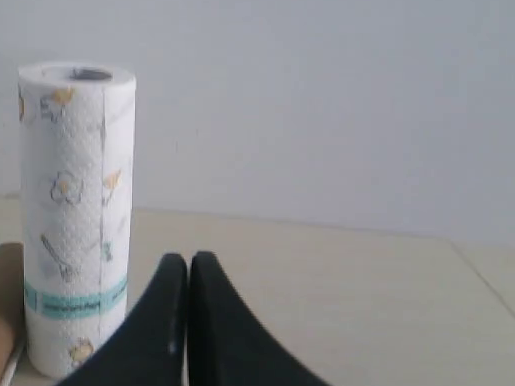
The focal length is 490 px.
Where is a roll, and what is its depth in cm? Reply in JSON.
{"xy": [76, 104], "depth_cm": 30.7}
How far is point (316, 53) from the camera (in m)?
0.56
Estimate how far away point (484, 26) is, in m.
0.54
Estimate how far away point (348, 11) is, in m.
0.54
